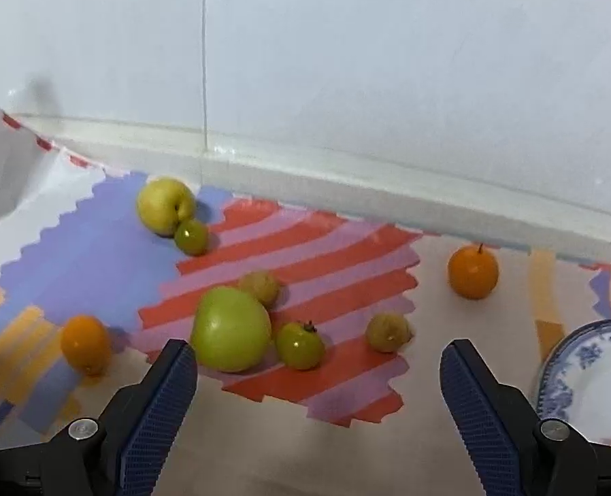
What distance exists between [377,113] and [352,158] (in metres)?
0.046

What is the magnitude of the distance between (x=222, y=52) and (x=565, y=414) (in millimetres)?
374

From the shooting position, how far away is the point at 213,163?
378 mm

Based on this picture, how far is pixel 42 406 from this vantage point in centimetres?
20.2

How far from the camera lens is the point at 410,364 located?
0.829 ft

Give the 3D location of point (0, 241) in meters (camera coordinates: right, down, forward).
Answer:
(-0.291, -0.003, 0.324)

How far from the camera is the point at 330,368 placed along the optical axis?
0.813 ft

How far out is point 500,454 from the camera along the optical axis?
0.073m

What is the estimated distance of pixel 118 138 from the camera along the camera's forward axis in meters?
0.402

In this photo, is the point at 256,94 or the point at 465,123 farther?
the point at 256,94

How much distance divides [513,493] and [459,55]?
29.6 centimetres

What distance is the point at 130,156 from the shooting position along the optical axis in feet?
1.317

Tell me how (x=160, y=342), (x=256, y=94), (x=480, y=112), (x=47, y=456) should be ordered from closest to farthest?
(x=47, y=456) → (x=160, y=342) → (x=480, y=112) → (x=256, y=94)

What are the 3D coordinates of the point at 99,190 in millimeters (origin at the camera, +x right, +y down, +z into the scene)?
(-214, -57, 396)

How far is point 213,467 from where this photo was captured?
19.0 centimetres

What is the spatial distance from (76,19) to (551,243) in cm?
50.9

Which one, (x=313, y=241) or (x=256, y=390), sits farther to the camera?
(x=313, y=241)

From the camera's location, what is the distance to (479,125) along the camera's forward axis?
11.90 inches

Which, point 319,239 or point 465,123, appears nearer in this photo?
point 465,123

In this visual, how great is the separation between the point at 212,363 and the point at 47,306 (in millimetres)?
148

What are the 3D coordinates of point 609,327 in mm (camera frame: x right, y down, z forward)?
(233, 64, 257)

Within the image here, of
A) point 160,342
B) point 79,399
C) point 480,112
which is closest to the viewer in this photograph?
point 79,399
